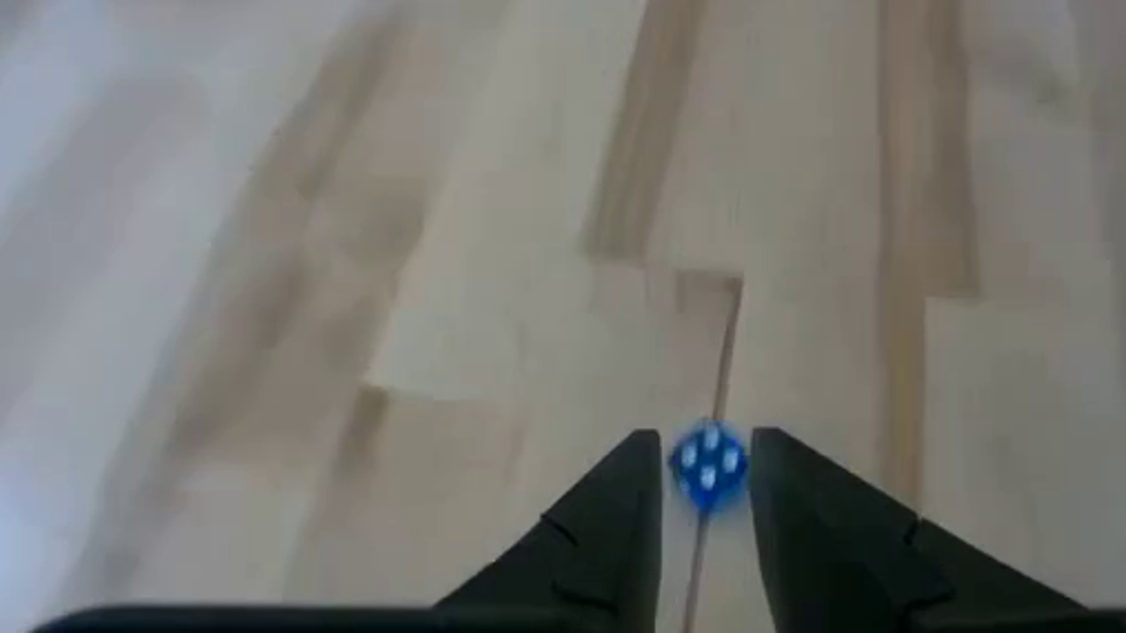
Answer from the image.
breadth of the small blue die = 1.6 cm
